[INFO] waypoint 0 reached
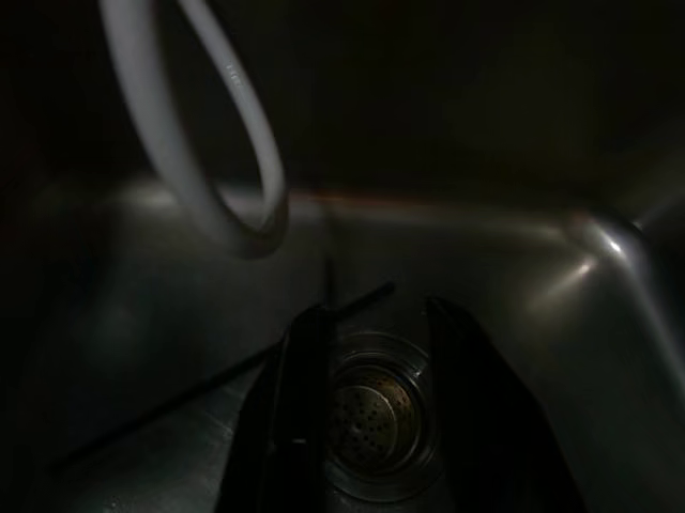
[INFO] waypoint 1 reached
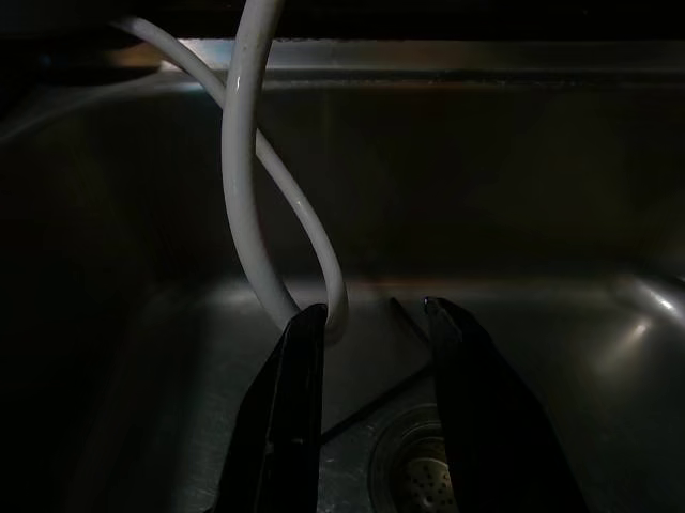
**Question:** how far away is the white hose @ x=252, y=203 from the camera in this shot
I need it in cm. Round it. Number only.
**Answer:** 11

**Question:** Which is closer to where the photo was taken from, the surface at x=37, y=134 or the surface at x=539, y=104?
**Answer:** surface at x=37, y=134

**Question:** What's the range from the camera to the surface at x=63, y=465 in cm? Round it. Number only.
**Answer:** 24

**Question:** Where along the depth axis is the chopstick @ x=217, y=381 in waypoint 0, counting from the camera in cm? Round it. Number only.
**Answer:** 24

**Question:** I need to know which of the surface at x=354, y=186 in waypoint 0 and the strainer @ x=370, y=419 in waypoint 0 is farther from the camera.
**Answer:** surface at x=354, y=186 in waypoint 0

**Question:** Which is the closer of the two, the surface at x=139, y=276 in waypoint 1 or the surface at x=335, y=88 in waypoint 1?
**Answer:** surface at x=335, y=88 in waypoint 1

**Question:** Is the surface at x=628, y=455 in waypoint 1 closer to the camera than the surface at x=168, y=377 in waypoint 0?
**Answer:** No.

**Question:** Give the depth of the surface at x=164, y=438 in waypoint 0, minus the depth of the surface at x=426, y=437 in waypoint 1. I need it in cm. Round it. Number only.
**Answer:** -7

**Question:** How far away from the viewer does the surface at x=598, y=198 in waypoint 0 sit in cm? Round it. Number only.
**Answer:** 32

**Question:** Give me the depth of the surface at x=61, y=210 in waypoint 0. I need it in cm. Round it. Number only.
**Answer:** 26

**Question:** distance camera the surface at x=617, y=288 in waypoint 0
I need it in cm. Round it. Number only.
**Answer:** 31

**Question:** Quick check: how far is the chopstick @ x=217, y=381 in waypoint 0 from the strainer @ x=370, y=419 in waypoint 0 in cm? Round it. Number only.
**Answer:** 9

